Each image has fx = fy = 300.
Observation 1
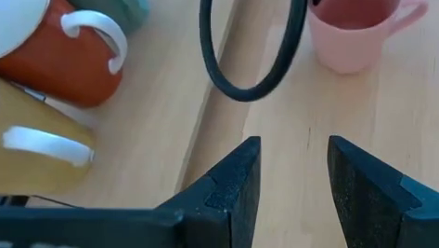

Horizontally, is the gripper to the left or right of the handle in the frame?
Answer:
right
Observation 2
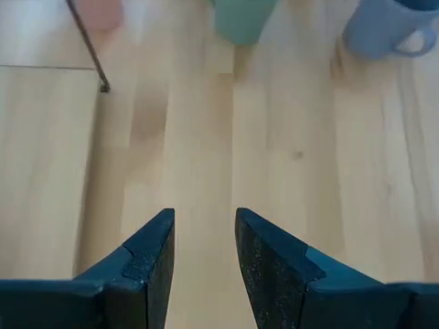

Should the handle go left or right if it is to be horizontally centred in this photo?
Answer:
left
